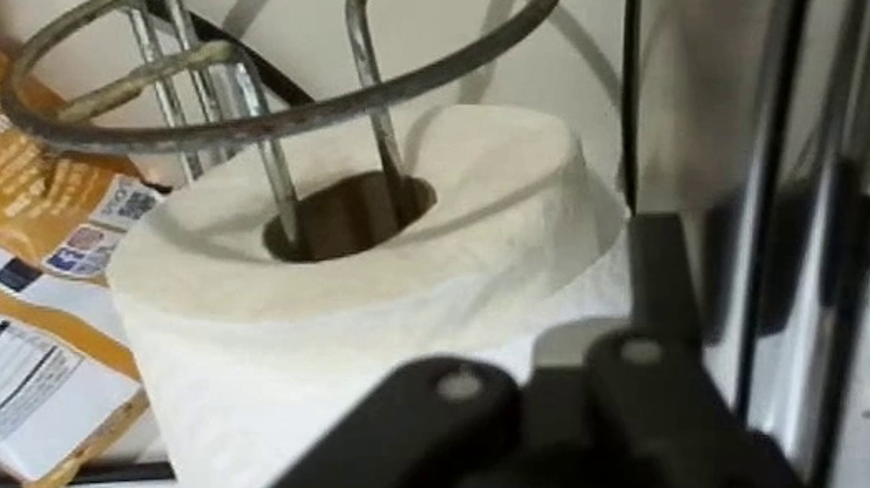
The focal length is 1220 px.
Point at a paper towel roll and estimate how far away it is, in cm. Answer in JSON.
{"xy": [268, 337], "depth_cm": 26.4}
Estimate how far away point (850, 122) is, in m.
0.14
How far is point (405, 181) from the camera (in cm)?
31.1
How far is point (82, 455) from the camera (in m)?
0.39
